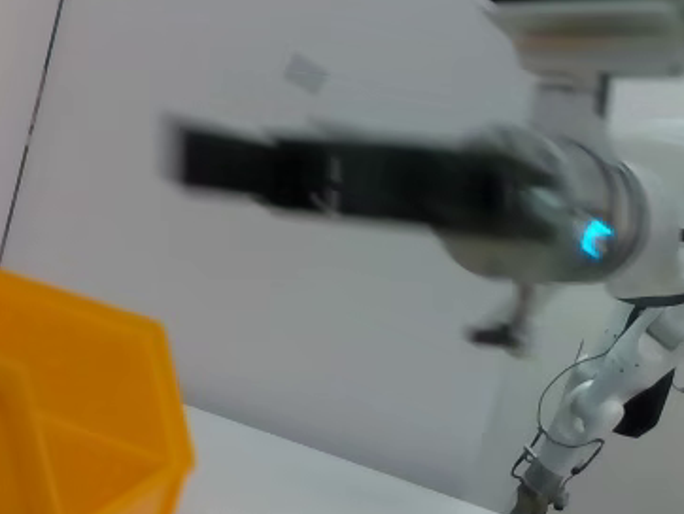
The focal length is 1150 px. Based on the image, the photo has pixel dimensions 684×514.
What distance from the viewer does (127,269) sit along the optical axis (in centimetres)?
89.1

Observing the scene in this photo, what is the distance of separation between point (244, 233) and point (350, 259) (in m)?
0.084

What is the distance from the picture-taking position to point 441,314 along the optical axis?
2.764ft

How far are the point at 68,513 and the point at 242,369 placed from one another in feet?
1.129

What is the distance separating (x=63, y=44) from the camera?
0.889 m

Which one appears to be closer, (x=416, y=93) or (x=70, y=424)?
(x=70, y=424)

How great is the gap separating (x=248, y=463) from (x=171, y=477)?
237 mm

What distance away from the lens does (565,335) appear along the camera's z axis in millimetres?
2534

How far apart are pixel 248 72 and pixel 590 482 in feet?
6.219

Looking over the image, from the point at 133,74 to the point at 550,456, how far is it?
50.57 inches

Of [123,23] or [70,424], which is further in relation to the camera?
[123,23]

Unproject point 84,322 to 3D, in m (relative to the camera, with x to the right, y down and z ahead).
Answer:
(-0.122, 0.031, 0.541)

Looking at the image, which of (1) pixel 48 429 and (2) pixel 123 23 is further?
(2) pixel 123 23

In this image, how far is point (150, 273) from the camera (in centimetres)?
88.8

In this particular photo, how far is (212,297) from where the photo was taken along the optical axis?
878mm

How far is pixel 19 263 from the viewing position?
2.993 ft

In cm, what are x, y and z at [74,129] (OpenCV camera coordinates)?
(-20.7, -9.9, 89.3)

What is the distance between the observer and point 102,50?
882mm

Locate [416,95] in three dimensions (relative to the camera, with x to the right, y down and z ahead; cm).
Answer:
(5.3, -11.6, 82.7)

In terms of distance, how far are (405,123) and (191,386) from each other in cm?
26.0

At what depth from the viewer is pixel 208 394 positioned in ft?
2.902
